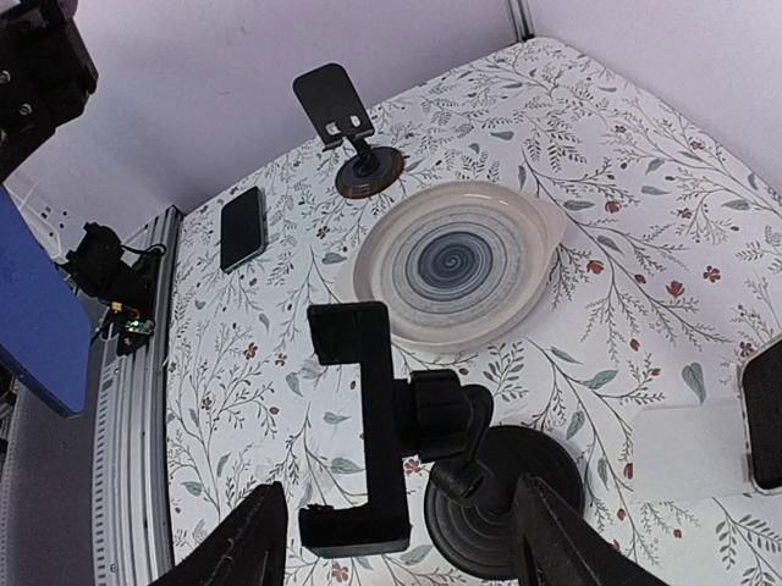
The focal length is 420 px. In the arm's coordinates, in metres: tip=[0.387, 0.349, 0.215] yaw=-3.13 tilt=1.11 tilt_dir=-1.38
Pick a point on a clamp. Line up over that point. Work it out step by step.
Clamp: pixel (373, 427)
Where the gripper would land: (397, 504)
Gap right in the image ≈ -0.002 m
Gap up in the image ≈ 0.018 m
Image right, in the arm's axes = (cos(yaw), sin(yaw)) = (cos(-3.13), sin(-3.13)) = (-1.000, -0.012)
Image up, in the arm's axes = (-sin(yaw), cos(yaw)) = (0.012, -1.000)
Move = gap right × image right + gap up × image up = -0.002 × (-1.000, -0.012) + 0.018 × (0.012, -1.000) = (0.002, -0.018) m
Target = tip + move = (0.387, 0.349) + (0.002, -0.018) = (0.389, 0.331) m
Distance to move = √(0.002² + (-0.018)²) = 0.018 m
Lined up before moving (within 0.02 m)? 0.018 < 0.02, so yes
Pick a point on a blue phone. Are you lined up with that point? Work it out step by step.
Blue phone: pixel (37, 318)
Where the gripper would land: (397, 504)
Gap right in the image ≈ -0.146 m
Gap up in the image ≈ 0.060 m
Image right, in the arm's axes = (cos(yaw), sin(yaw)) = (cos(-3.13), sin(-3.13)) = (-1.000, -0.012)
Image up, in the arm's axes = (-sin(yaw), cos(yaw)) = (0.012, -1.000)
Move = gap right × image right + gap up × image up = -0.146 × (-1.000, -0.012) + 0.060 × (0.012, -1.000) = (0.147, -0.058) m
Target = tip + move = (0.387, 0.349) + (0.147, -0.058) = (0.534, 0.291) m
Distance to move = √(0.147² + (-0.058)²) = 0.158 m
Lined up (within 0.02 m)? 0.158 ≥ 0.02, so no
